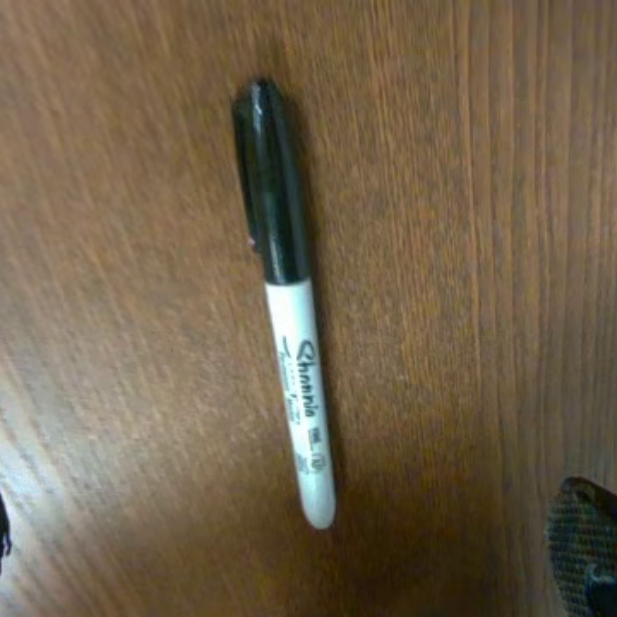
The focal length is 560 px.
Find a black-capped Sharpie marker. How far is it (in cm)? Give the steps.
Pixel: (266, 151)
Endpoints: (268, 308), (312, 301)
Span in pixels = sqrt((312 - 268)^2 + (308 - 301)^2) = 45 px
Real span: about 1.2 cm
Depth = focal length * real span / span in pixels = 560 * 1.2 / 45 = 14.9 cm
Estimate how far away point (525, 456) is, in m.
0.20
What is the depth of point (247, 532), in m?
0.19
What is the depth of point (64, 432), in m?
0.16
